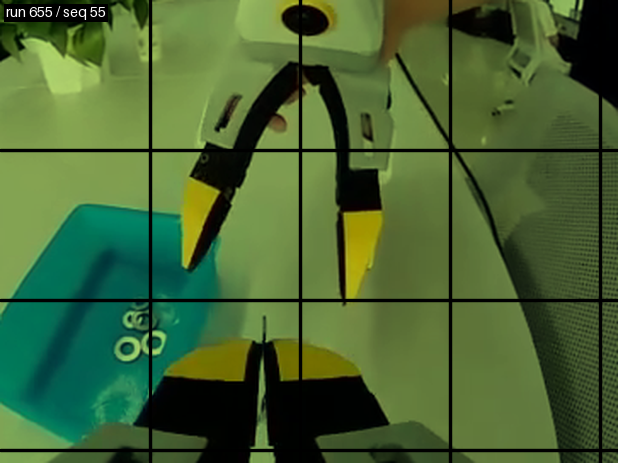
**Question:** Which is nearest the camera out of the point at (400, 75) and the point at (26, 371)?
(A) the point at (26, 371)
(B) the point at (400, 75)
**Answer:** A

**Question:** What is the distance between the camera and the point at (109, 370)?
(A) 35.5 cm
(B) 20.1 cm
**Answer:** B

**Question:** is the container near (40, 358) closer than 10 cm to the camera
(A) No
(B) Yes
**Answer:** A

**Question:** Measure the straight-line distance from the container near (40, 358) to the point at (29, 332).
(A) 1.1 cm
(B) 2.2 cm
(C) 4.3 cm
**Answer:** B

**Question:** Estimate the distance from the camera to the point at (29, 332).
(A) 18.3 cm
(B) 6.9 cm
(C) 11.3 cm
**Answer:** A

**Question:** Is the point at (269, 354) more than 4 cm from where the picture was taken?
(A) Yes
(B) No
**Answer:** A

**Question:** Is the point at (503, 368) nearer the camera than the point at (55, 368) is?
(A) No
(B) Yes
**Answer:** A

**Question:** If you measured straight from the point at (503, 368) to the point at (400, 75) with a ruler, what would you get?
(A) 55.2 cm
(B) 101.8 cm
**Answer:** A

